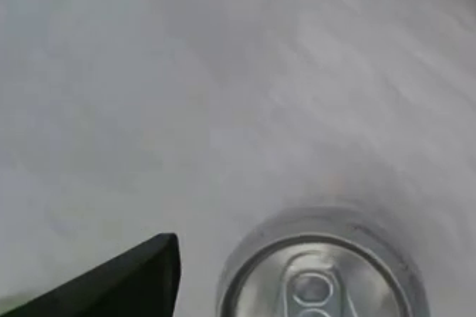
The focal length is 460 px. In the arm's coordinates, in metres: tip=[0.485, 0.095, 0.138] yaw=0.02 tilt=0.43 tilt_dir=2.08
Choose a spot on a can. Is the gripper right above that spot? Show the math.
Can: pixel (323, 316)
Going straight down, the gripper lands at: (353, 248)
Error right in the picture: about -0.007 m
Error up in the picture: about -0.019 m
Picture right, in the arm's axes = (cos(yaw), sin(yaw)) = (cos(0.02), sin(0.02)) = (1.000, 0.020)
Picture up, in the arm's axes = (-sin(yaw), cos(yaw)) = (-0.020, 1.000)
Move = error right * picture right + error up * picture up = -0.007 * (1.000, 0.020) + (-0.019) * (-0.020, 1.000) = (-0.007, -0.019) m
Target = tip + move = (0.485, 0.095) + (-0.007, -0.019) = (0.478, 0.076) m
Distance to move = sqrt((-0.007)^2 + (-0.019)^2) = 0.02025 m
Lined up (within 0.02 m)? 0.02025 >= 0.02, so no
